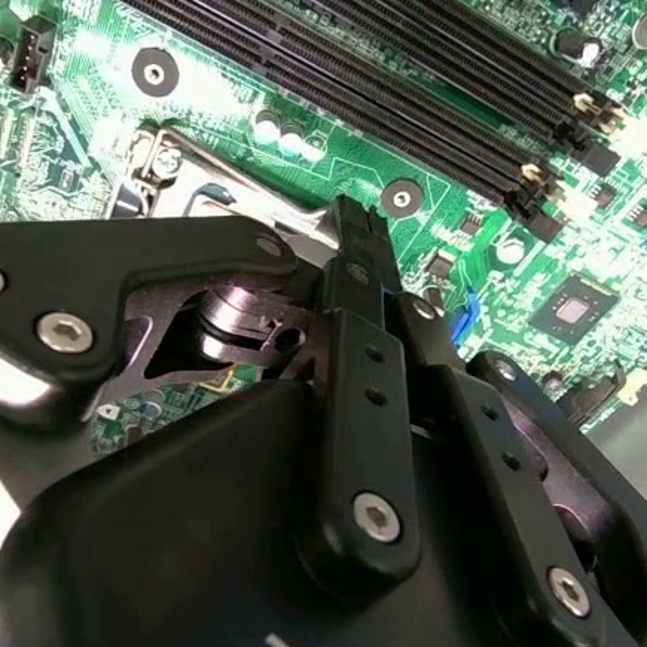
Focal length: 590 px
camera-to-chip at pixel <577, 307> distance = 19.4 centimeters
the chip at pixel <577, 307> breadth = 2.1 centimeters
